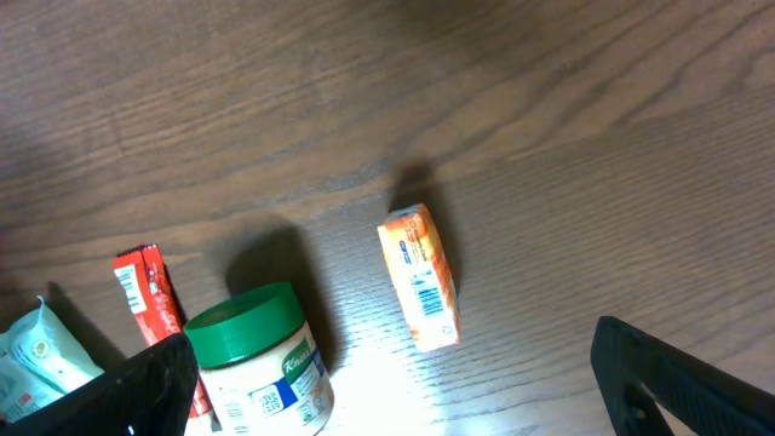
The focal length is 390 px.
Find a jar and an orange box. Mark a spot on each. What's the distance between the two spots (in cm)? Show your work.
Jar: pixel (262, 369), depth ≈ 20.9 cm
Orange box: pixel (415, 259), depth ≈ 20.6 cm
Offset across the image ≈ 10.1 cm
Depth offset = 20.9 - 20.6 = 0.3 cm
Straight-line distance = sqrt(offset across the image^2 + depth offset^2) = sqrt(10.1^2 + 0.3^2) = 10.1 cm
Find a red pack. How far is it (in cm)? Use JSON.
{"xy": [138, 264], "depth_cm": 26.9}
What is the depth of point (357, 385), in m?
0.274
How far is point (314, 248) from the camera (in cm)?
26.4
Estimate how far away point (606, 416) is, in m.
0.265
